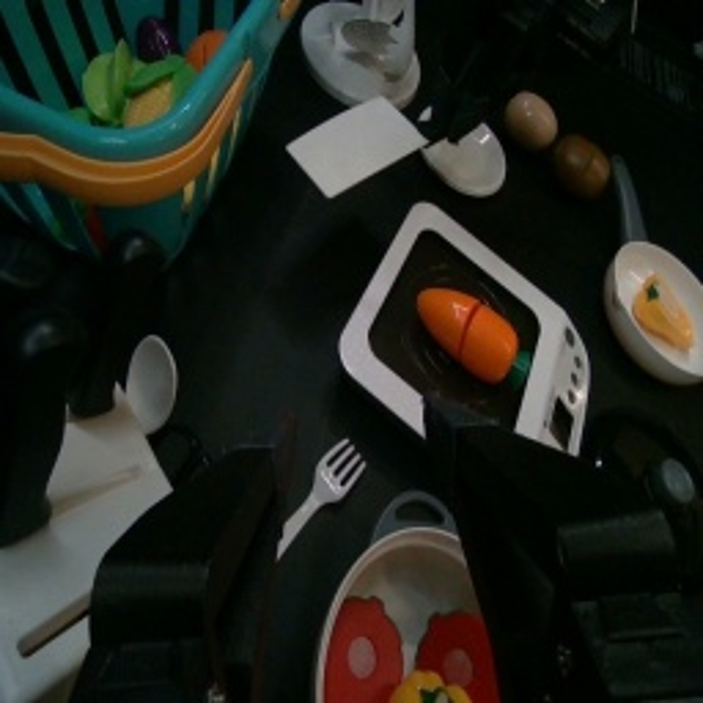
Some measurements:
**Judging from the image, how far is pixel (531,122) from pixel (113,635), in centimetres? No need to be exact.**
55 cm

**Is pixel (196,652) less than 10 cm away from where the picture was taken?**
yep

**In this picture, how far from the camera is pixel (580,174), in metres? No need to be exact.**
0.49 m

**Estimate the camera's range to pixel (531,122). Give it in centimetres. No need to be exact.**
50 cm

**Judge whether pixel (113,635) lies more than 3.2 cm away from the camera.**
yep

